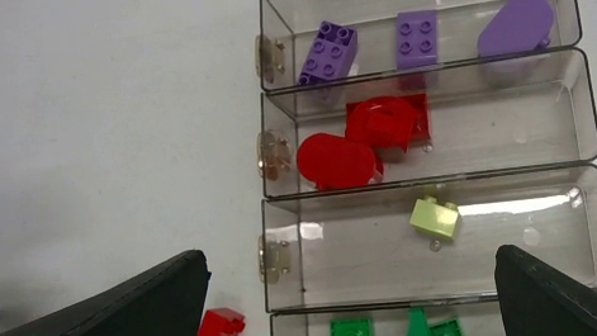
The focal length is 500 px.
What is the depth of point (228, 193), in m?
0.43
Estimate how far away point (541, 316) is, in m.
0.11
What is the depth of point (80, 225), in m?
0.46
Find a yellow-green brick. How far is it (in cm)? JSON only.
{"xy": [431, 218], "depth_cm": 35.5}
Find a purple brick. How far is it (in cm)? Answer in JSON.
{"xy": [417, 28], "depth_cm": 39.7}
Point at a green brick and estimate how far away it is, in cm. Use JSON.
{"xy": [353, 335], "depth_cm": 37.6}
